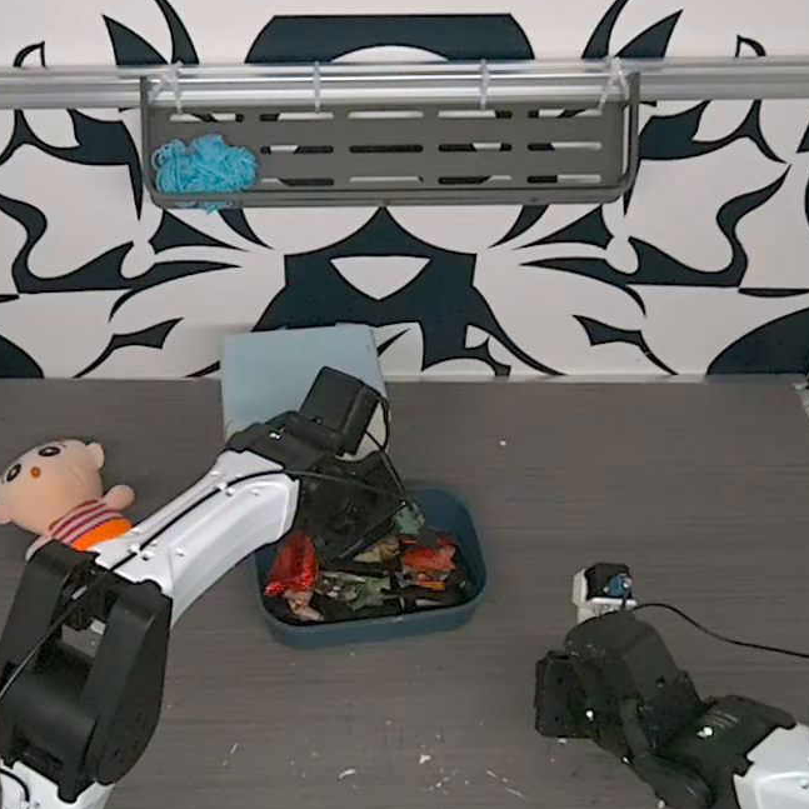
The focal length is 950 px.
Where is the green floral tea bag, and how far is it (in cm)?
(379, 592), 96.9 cm
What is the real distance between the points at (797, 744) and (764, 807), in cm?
4.5
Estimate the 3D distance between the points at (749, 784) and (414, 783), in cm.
37.4
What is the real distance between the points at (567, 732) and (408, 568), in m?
0.263
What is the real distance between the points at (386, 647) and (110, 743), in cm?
47.7
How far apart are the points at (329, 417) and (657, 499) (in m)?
0.518
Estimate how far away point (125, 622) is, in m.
0.540
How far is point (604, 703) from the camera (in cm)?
68.9
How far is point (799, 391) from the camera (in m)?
1.245
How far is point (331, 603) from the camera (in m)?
0.978
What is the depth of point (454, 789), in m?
0.896
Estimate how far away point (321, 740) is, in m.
0.921
